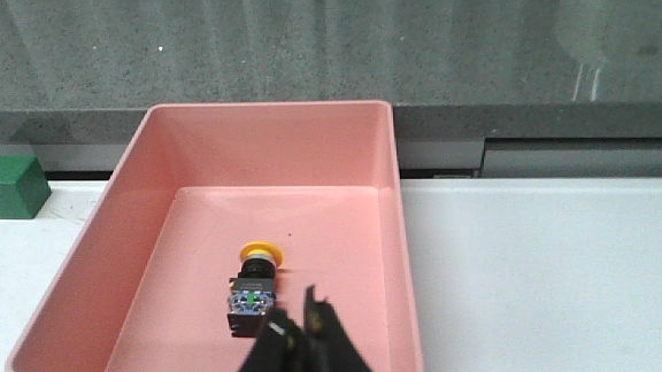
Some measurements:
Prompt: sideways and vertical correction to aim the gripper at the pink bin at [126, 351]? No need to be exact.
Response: Left: 13 cm / down: 20 cm

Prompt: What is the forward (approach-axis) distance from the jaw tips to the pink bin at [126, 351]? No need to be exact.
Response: 28 cm

